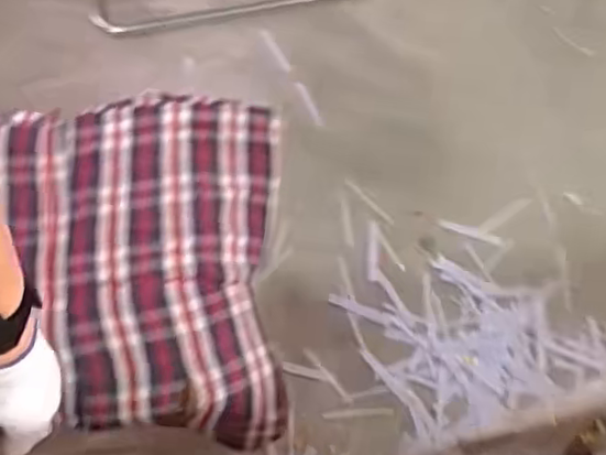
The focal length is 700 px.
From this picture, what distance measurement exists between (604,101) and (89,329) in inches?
42.49

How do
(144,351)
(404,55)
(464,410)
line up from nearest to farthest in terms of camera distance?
(144,351)
(464,410)
(404,55)

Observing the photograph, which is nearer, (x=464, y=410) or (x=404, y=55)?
(x=464, y=410)

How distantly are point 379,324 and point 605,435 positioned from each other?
0.401m

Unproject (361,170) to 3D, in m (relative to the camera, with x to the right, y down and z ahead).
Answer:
(0.108, -0.106, 1.298)

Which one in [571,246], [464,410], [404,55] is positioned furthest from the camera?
[404,55]

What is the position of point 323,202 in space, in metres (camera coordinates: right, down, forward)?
(0.038, -0.046, 1.272)

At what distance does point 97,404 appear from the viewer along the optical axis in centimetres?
64.8

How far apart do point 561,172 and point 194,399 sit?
0.909 meters

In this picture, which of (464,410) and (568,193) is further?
(568,193)

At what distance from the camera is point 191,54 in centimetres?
141.1

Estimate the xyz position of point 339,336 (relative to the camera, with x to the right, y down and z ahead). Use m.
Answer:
(0.062, 0.185, 1.192)

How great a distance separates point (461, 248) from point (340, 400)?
0.344 m

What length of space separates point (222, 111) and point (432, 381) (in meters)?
0.624

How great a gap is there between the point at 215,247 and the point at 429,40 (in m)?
0.888

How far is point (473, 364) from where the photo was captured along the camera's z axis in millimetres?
1168

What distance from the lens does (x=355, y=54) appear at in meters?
1.424

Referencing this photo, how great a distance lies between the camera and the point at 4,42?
1445mm

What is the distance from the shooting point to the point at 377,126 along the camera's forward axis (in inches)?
53.01

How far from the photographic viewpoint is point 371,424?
3.717 ft

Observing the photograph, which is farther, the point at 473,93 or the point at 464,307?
the point at 473,93

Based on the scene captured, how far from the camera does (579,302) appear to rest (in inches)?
47.05

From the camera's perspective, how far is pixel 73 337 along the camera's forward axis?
25.70 inches
